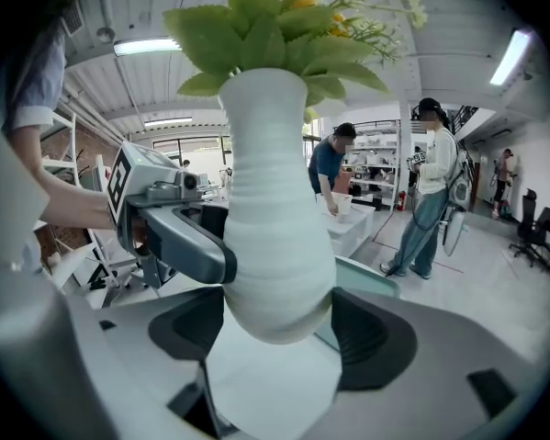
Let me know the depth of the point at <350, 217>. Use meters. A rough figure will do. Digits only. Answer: 1.3
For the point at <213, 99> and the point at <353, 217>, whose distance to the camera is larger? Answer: point at <213, 99>
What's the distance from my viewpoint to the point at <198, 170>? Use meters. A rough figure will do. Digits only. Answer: 4.6
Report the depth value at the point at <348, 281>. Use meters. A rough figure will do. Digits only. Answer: 0.3
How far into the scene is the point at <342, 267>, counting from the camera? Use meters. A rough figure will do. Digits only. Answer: 0.4
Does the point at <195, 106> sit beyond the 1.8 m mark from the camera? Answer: yes
